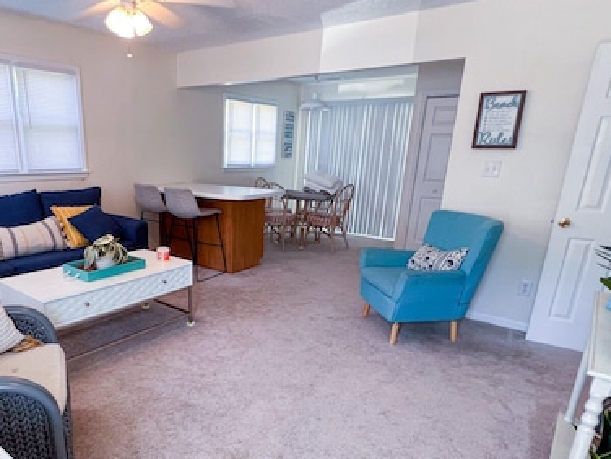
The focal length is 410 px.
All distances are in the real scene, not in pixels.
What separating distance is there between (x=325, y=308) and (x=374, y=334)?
577 millimetres

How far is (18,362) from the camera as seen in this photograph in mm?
1411

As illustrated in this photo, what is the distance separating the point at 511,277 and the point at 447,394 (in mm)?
1419

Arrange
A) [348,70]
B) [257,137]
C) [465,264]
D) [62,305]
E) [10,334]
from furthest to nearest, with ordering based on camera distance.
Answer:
[257,137] > [348,70] > [465,264] > [62,305] > [10,334]

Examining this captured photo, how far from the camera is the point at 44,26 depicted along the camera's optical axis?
359 cm

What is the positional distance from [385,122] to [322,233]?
1.89m

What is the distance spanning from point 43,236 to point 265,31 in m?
2.82

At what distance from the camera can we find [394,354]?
2865 millimetres

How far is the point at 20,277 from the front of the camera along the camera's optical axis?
2.26m

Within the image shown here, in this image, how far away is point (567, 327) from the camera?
127 inches

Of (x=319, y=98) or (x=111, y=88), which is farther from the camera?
(x=319, y=98)

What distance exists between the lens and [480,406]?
235 centimetres

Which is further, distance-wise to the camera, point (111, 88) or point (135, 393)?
point (111, 88)

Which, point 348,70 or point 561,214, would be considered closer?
point 561,214

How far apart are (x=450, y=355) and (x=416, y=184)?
2545 mm

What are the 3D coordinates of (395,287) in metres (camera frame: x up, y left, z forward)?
(-0.42, -0.57, 2.96)

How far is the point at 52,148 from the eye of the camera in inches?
147

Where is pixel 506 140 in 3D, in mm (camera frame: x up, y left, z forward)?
(603, -1386, 3423)

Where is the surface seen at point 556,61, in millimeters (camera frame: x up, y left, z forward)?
(1076, -1595, 3267)

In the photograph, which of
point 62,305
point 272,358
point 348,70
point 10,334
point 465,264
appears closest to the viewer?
point 10,334

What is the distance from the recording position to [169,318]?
10.0 ft

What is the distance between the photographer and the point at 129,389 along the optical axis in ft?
6.81

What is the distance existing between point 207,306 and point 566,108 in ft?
9.61
